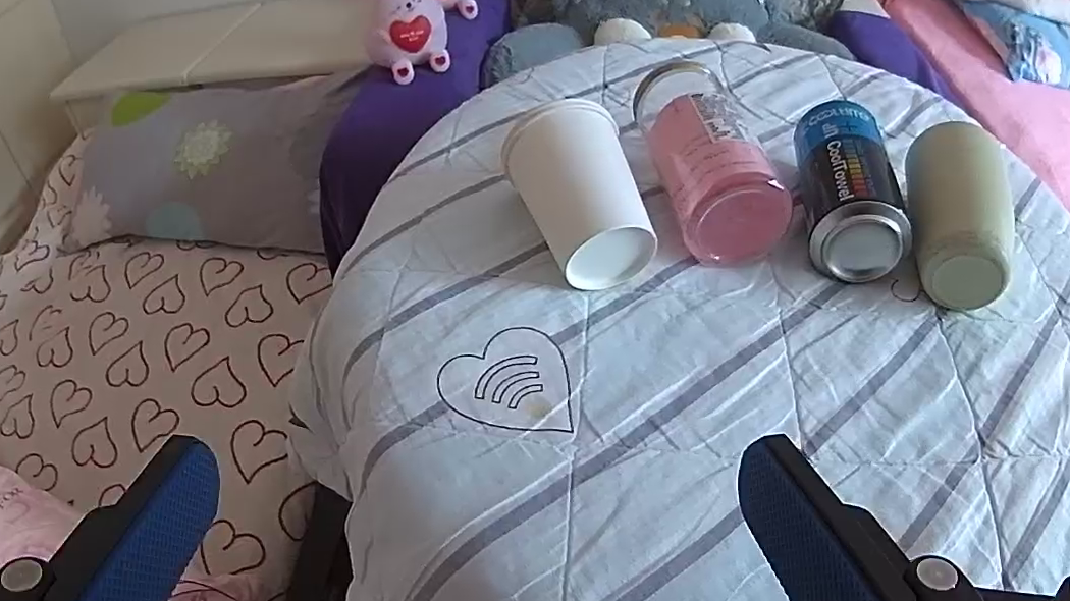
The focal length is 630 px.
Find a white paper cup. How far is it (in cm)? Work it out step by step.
Pixel: (565, 157)
Edge pixels: (545, 105), (610, 288)
Size in pixels = sqrt((610 - 545)^2 + (288 - 105)^2) = 194 px
Physical size ≈ 10.8 cm
Depth = focal length * physical size / size in pixels = 630 * 10.8 / 194 = 35.1 cm
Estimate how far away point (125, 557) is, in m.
0.073
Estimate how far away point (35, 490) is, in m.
0.561
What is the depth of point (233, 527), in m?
0.690
